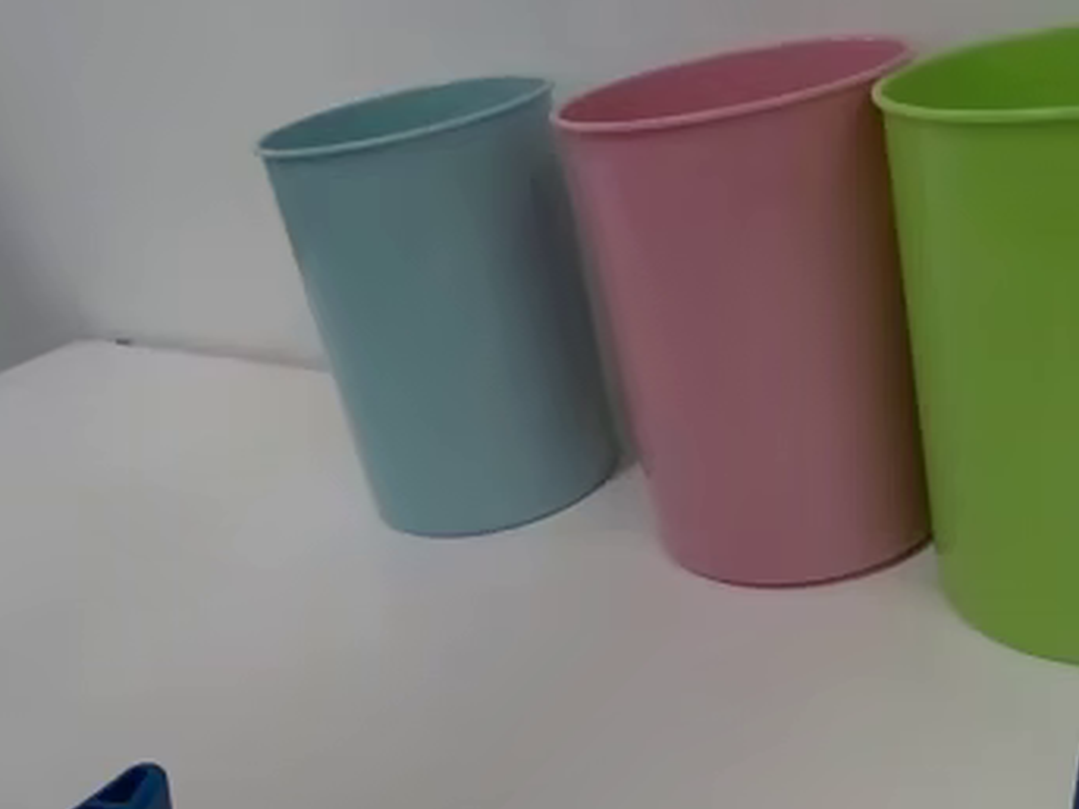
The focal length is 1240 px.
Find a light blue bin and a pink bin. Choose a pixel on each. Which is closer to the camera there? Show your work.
Light blue bin: at (443, 280), depth ≈ 60.7 cm
Pink bin: at (748, 252), depth ≈ 48.7 cm
Depths: 48.7 < 60.7
Answer: pink bin
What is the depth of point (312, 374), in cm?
94.5
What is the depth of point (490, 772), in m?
0.498
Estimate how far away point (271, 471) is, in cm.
80.9
